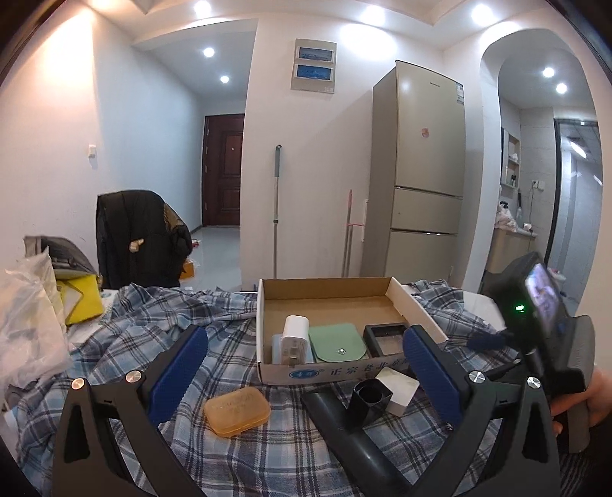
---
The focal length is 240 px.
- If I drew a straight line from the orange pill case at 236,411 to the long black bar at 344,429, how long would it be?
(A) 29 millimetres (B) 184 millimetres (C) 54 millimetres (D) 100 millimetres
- D
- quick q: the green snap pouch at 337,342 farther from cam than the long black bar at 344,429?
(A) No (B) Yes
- B
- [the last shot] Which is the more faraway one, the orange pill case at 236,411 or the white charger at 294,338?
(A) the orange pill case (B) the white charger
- B
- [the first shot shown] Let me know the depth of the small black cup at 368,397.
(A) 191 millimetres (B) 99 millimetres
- A
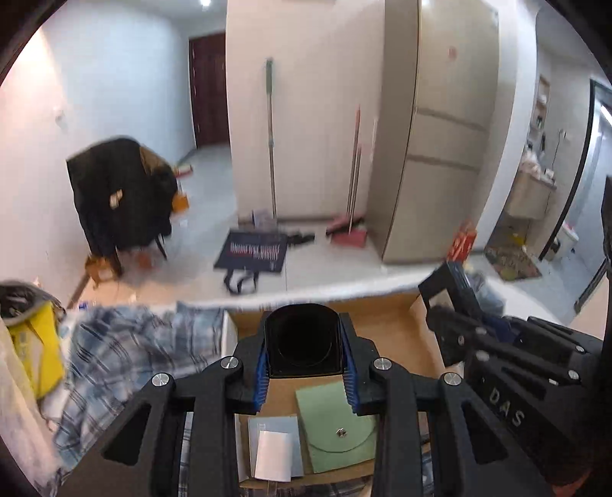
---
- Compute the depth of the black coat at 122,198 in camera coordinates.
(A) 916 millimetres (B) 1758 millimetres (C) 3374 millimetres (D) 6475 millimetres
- A
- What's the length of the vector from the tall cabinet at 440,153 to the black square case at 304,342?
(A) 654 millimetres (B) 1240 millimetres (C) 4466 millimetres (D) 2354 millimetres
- B
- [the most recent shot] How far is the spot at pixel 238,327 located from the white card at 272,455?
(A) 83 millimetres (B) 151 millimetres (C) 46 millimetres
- B
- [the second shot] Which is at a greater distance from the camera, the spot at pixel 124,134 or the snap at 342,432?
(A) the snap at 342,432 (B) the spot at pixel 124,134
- B
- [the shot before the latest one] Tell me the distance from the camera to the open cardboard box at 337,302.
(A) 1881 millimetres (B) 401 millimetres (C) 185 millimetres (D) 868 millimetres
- B
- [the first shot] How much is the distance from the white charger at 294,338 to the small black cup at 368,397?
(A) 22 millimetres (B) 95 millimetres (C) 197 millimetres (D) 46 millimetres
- B
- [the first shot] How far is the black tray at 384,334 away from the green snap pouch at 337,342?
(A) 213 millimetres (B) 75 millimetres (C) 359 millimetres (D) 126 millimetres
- B
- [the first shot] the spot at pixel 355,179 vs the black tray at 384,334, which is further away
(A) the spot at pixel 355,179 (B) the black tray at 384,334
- A
